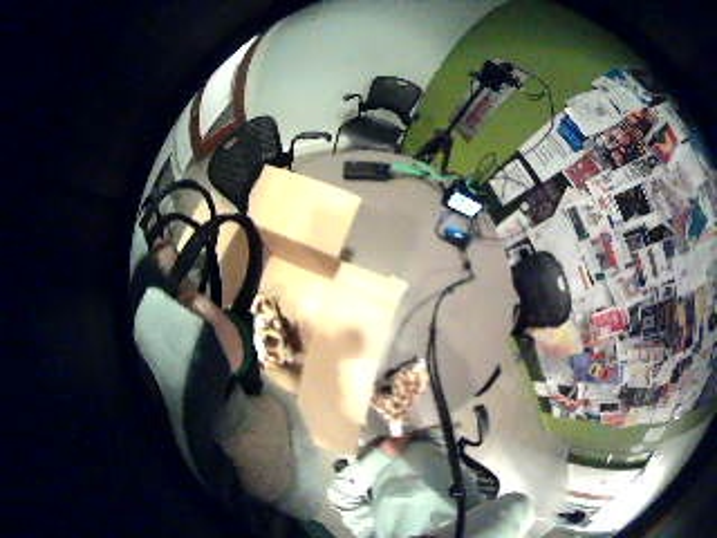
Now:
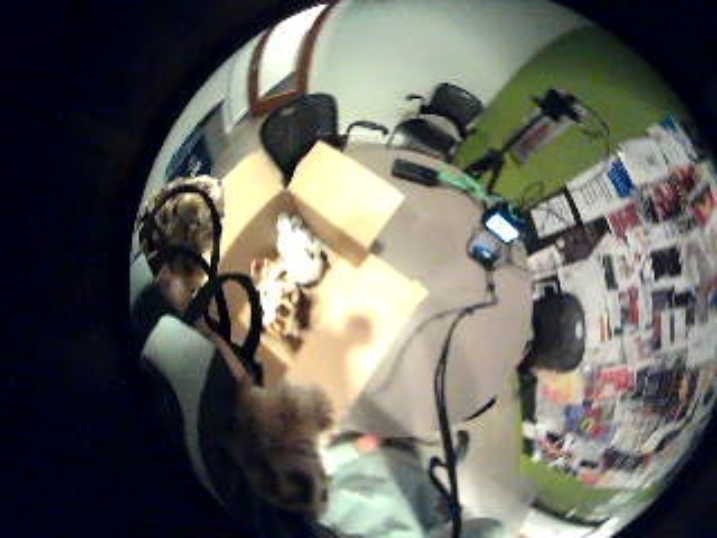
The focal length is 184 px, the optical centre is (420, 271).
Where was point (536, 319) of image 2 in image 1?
[518, 283]
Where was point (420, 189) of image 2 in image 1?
[375, 186]
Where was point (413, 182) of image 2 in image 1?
[367, 181]
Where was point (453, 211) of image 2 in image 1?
[413, 200]
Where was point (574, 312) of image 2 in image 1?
[552, 268]
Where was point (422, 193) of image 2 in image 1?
[378, 190]
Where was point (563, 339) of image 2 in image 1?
[548, 296]
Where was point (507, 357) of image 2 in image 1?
[499, 325]
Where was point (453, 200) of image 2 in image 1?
[410, 189]
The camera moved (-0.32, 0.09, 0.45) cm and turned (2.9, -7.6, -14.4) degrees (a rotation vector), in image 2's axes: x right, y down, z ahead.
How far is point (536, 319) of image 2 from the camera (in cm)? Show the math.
In image 1: (518, 283)
Lens distortion: too large to triangulate
Depth ≈ 93.8 cm
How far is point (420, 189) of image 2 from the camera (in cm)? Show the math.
In image 1: (375, 186)
Lens distortion: too large to triangulate
Depth ≈ 57.4 cm
